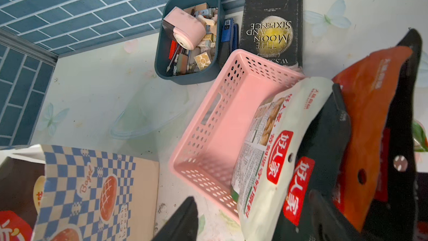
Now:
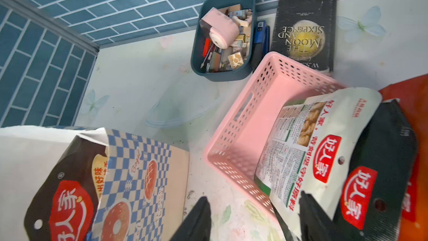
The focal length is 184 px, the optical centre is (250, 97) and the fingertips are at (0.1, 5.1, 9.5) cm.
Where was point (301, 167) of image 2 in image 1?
[259, 168]
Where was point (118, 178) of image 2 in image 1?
[60, 201]
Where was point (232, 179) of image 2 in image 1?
[200, 187]
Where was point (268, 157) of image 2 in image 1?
[239, 161]
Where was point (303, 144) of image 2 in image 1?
[264, 144]
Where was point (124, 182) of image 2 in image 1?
[69, 206]
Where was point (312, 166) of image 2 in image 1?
[267, 166]
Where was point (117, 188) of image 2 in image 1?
[59, 214]
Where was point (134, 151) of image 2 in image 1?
[84, 168]
